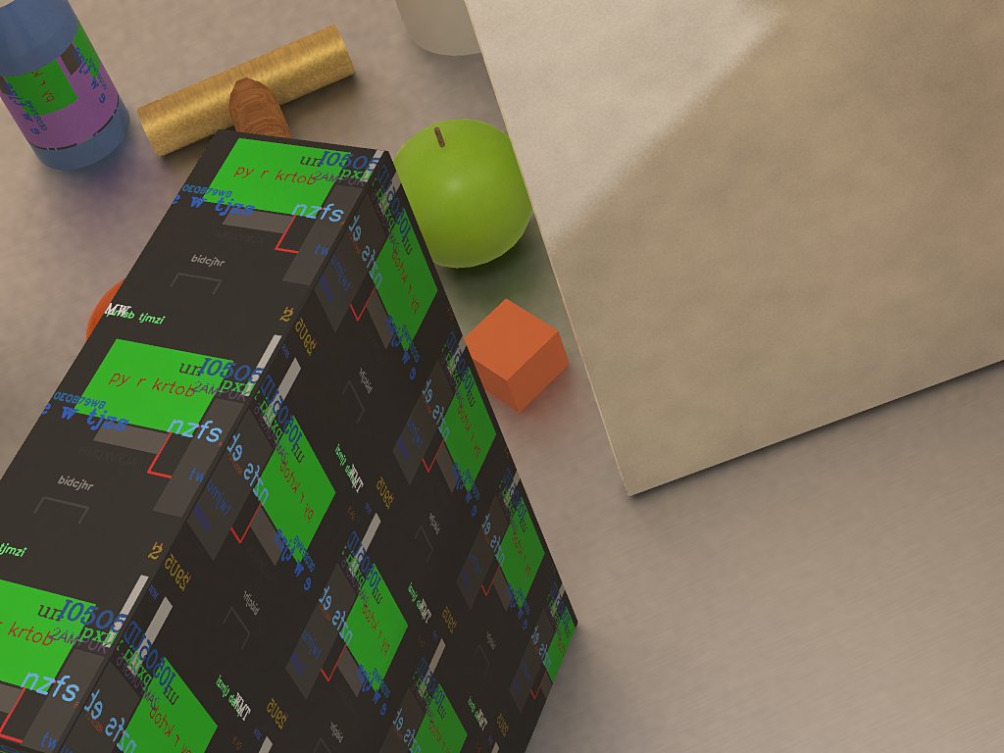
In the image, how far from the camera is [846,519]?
729mm

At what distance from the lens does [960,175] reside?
2.183 feet

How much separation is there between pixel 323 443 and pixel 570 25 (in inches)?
6.04

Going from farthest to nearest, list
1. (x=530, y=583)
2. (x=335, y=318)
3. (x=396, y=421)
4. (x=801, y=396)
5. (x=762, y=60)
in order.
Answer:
1. (x=801, y=396)
2. (x=530, y=583)
3. (x=762, y=60)
4. (x=396, y=421)
5. (x=335, y=318)

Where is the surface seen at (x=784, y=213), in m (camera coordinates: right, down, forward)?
(0.100, -0.058, 0.656)

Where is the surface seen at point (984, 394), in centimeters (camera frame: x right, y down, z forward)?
(19.5, 0.7, 74.9)

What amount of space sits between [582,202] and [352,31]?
0.391 m

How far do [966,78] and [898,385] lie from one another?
0.518ft

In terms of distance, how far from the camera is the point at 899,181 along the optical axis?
65.9 cm

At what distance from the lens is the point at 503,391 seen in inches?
31.29

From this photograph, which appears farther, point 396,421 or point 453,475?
point 453,475

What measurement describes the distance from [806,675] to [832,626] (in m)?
0.023

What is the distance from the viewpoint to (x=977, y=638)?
0.684m

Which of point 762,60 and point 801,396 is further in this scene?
point 801,396

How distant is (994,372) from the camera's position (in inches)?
29.70

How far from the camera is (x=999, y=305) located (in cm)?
72.7

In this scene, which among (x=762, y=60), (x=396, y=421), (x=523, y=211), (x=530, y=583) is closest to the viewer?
(x=396, y=421)

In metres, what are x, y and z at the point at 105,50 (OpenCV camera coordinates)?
(-0.218, -0.180, 1.022)

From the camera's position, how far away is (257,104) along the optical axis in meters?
0.925

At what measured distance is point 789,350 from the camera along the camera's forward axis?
2.340 feet

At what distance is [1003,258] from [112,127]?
47.7cm

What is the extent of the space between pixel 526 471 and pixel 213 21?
37.3 cm
